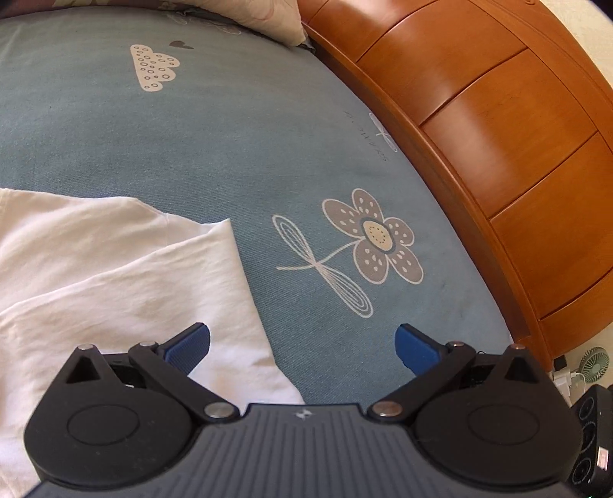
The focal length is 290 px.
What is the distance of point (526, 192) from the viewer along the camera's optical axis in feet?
1.45

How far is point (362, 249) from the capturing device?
0.32m

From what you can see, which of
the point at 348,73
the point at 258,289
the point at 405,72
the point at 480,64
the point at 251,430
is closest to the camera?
the point at 251,430

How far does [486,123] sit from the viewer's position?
466 millimetres

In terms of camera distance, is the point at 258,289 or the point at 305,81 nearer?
the point at 258,289

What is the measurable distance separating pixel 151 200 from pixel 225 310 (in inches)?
3.96

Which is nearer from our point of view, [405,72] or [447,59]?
[447,59]

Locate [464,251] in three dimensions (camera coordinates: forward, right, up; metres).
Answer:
(0.518, 0.328, 0.015)

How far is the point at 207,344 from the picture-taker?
134 millimetres

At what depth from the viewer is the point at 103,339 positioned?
0.403 ft

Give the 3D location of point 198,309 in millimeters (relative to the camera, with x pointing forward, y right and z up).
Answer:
(168, -66, -32)

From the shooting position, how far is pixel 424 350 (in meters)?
0.11

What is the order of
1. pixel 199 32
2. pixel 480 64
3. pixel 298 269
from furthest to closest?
pixel 480 64 → pixel 199 32 → pixel 298 269

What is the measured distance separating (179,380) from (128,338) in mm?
86

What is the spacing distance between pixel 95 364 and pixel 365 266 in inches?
10.68

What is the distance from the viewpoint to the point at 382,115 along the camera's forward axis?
601 millimetres

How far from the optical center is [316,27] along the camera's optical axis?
659mm

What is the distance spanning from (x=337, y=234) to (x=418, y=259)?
14.9 cm

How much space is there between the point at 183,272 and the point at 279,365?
0.09 m

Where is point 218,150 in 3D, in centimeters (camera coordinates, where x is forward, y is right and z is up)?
(25.8, -8.4, 10.6)

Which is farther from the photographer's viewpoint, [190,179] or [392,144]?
[392,144]

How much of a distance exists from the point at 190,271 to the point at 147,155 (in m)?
0.12

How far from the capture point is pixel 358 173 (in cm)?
40.4
